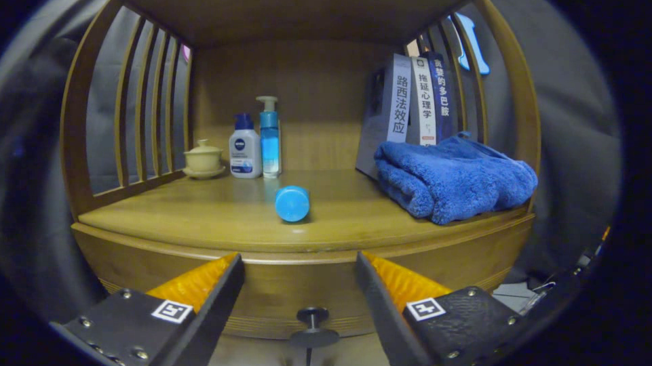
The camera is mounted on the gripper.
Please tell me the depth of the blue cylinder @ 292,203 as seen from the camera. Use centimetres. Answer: 19.8 centimeters
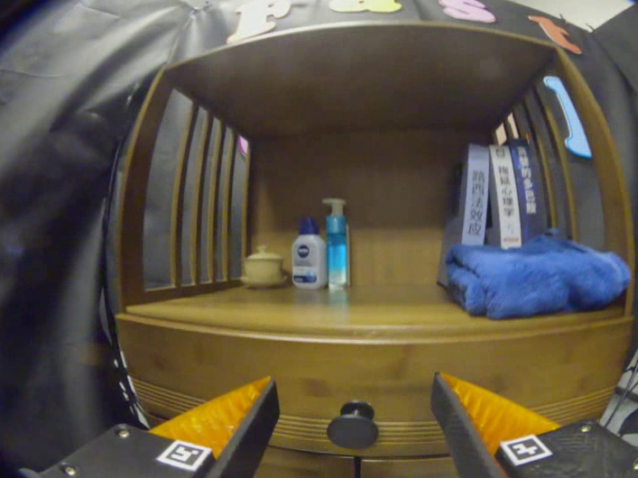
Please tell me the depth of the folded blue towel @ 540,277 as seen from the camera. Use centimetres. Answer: 20.0 centimeters
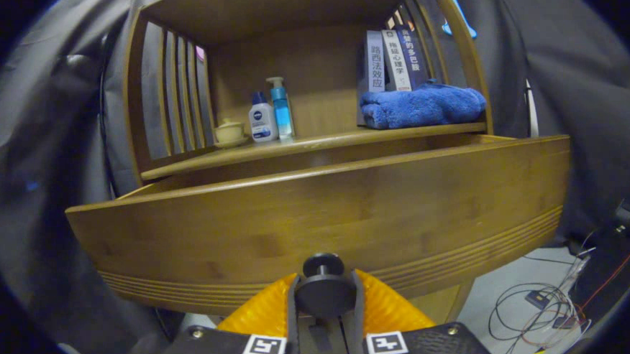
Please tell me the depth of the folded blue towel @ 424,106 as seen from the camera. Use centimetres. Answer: 28.3 centimeters
